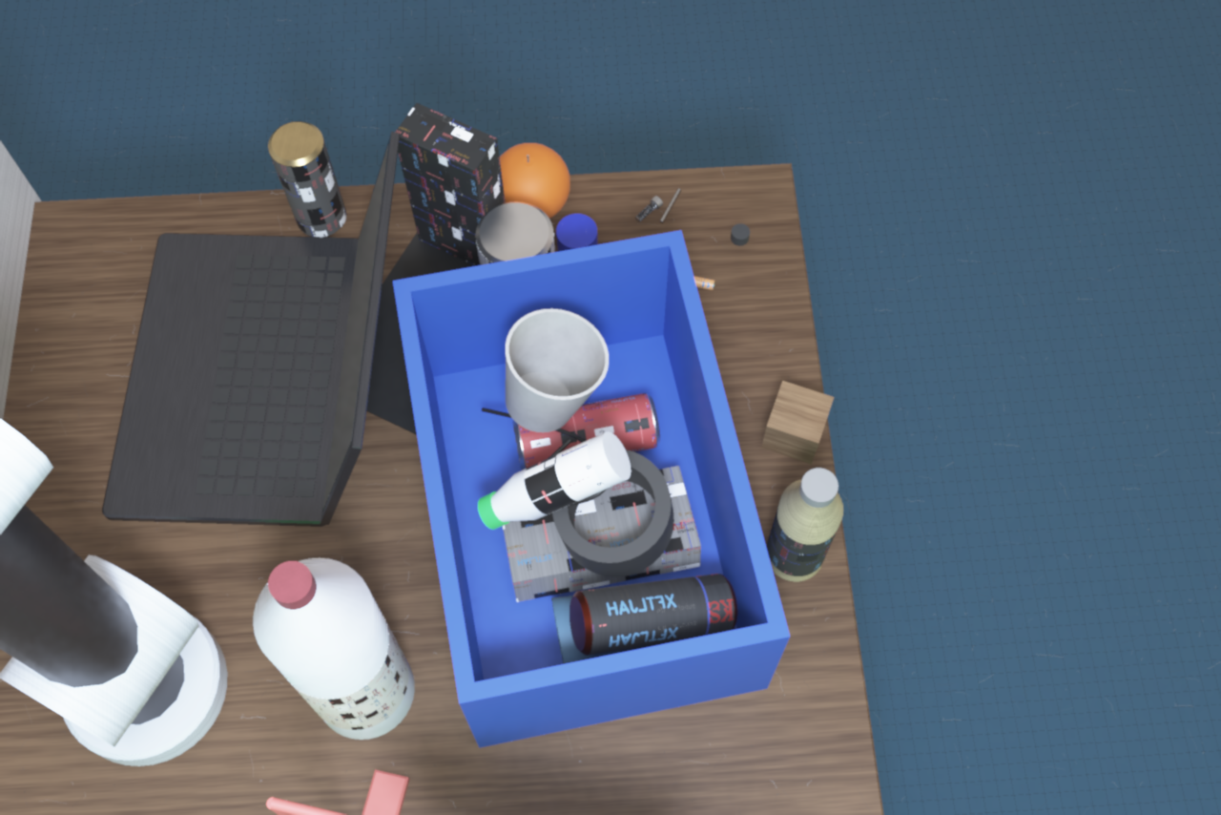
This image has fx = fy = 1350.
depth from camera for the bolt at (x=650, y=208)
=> 1.41 meters
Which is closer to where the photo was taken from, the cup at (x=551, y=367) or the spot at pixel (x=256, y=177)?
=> the cup at (x=551, y=367)
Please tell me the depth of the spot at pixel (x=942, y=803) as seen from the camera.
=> 1.92 meters
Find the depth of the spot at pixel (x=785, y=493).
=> 1.15 meters
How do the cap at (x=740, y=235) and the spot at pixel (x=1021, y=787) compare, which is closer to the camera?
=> the cap at (x=740, y=235)
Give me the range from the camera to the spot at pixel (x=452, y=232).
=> 1.35 meters
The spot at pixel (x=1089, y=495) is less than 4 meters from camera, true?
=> yes
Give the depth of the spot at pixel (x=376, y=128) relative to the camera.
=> 2.42 meters
